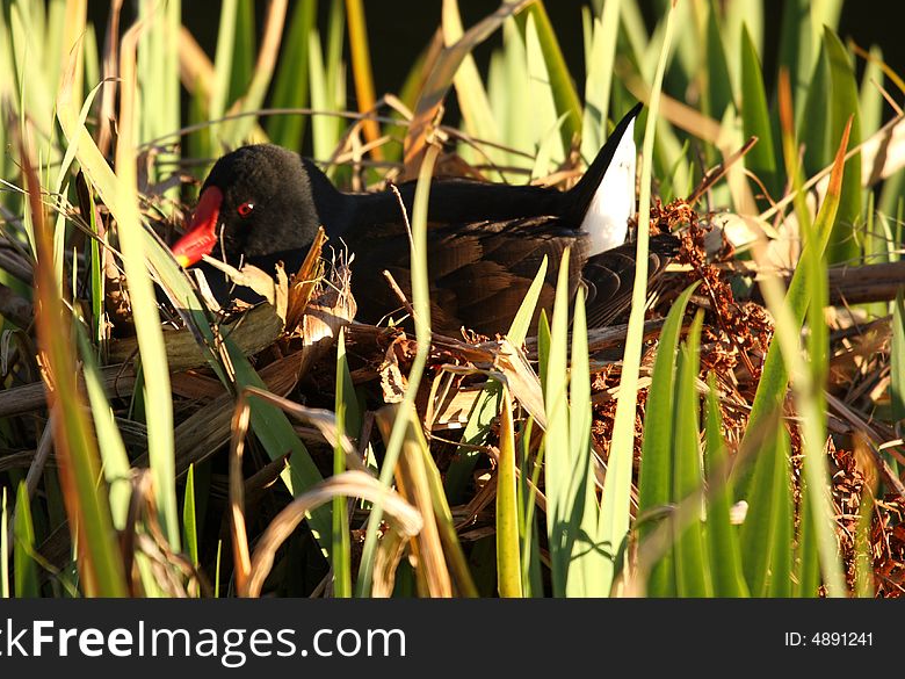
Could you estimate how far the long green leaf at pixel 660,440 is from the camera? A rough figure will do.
roughly 811 mm
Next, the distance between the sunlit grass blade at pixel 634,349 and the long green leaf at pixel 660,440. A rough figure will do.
roughly 43 mm
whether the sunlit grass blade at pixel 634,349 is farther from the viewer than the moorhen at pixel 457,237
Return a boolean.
false
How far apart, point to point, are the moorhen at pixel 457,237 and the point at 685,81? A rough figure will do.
roughly 447 mm
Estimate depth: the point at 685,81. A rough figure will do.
roughly 1464 mm
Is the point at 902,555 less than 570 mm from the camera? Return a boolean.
false
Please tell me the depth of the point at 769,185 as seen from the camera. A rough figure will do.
roughly 1275 mm
